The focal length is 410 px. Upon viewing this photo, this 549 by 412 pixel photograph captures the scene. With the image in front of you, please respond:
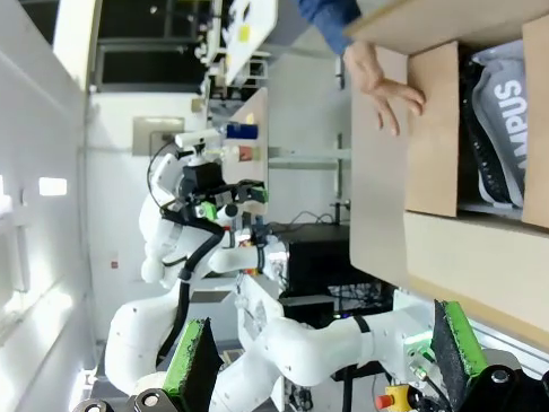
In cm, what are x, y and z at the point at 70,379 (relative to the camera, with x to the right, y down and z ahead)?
(-218.2, 178.4, 370.9)

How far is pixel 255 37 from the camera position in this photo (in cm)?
203.1

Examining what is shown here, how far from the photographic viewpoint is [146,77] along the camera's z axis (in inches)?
218.44

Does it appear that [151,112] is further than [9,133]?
Yes

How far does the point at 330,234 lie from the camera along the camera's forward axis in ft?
7.309

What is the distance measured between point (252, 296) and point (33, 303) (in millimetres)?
1955

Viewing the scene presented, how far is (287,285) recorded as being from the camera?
1979 mm

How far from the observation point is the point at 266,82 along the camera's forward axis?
14.782ft

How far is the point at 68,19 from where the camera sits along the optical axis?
4.874 metres

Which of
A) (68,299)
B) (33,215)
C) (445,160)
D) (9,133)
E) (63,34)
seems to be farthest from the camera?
(63,34)

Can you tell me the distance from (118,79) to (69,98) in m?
1.144

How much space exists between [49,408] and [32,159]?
84.55 inches

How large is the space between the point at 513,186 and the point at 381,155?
0.474 meters

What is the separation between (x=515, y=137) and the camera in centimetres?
43.3

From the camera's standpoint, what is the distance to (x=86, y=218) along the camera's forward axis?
210.34 inches

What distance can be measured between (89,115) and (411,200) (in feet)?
18.493

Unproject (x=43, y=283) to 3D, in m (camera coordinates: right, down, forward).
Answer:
(-2.104, 0.673, 3.291)

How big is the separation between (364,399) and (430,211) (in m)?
2.560

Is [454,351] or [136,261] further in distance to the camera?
[136,261]

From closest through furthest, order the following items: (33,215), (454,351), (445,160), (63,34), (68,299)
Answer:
(454,351), (445,160), (33,215), (68,299), (63,34)

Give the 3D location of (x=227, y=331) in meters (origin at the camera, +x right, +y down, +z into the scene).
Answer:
(-0.634, 1.643, 5.251)

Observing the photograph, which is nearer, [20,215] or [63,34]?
[20,215]

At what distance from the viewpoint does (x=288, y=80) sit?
3794mm
